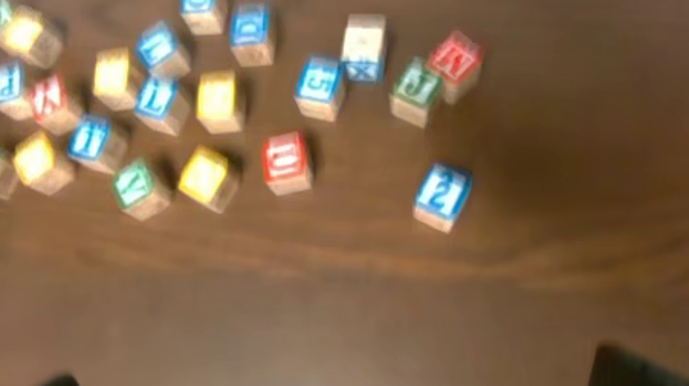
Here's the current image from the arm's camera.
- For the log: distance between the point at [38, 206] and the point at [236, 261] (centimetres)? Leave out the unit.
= 19.2
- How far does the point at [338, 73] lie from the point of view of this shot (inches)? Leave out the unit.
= 15.3
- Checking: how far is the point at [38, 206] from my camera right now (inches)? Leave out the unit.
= 16.5
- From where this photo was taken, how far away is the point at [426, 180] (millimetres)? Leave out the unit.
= 351
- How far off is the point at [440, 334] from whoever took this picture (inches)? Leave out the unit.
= 13.6
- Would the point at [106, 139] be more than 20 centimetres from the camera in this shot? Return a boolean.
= True
